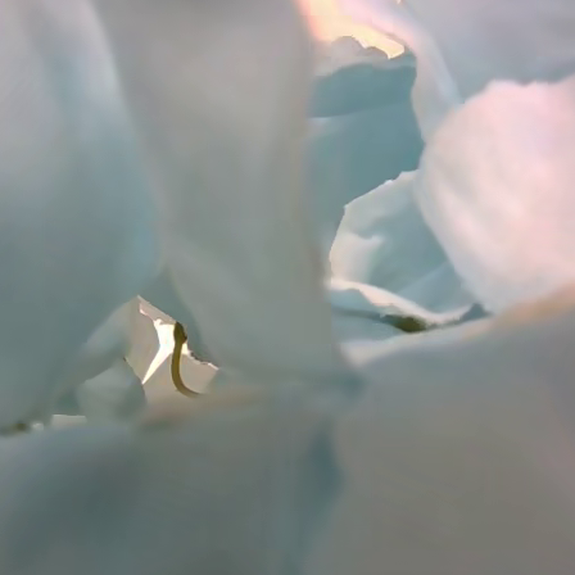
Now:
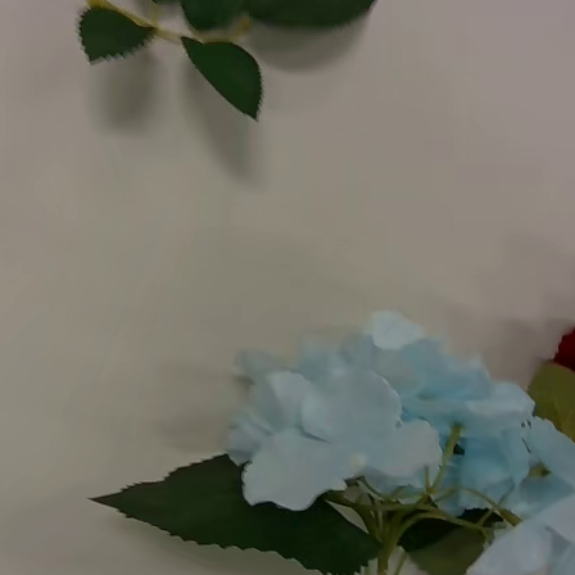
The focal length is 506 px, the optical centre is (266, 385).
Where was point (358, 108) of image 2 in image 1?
out of view
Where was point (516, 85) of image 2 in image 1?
out of view
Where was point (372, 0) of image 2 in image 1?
out of view
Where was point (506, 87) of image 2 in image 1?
out of view
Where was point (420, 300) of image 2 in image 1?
out of view
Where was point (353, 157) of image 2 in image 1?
out of view
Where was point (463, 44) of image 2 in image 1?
out of view
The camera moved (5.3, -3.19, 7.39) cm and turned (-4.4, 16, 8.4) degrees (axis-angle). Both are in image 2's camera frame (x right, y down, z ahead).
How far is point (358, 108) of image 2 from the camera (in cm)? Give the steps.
In image 1: out of view, so can't triangulate
Depth ≈ 25.8 cm
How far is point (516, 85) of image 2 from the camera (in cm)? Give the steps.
In image 1: out of view, so can't triangulate
Depth ≈ 28.4 cm
